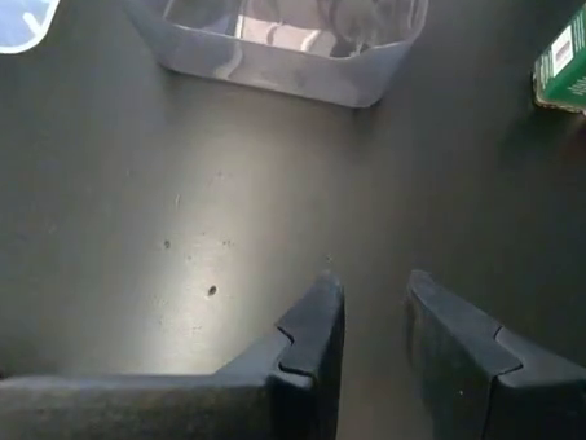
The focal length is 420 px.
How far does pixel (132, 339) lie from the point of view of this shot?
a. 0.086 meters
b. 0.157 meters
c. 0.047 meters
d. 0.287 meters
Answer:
d.
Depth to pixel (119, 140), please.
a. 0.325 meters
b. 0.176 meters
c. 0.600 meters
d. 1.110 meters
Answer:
a.
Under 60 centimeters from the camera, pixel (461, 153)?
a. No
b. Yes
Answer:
b.
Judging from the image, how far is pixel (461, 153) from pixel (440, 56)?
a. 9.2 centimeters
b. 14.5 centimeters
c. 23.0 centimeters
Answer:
a.
